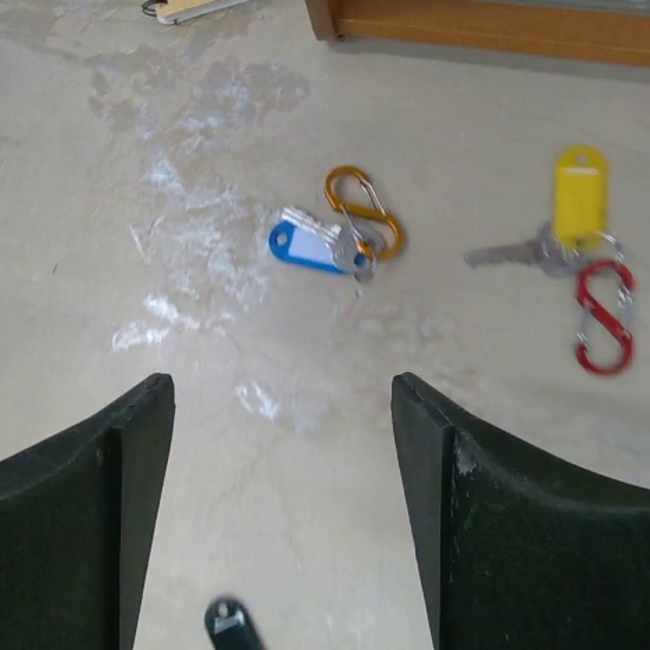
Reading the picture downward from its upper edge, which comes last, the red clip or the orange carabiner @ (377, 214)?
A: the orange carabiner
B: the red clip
B
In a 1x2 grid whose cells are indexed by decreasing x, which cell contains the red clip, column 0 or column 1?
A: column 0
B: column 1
A
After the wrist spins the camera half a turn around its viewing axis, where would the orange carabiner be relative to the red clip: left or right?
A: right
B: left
A
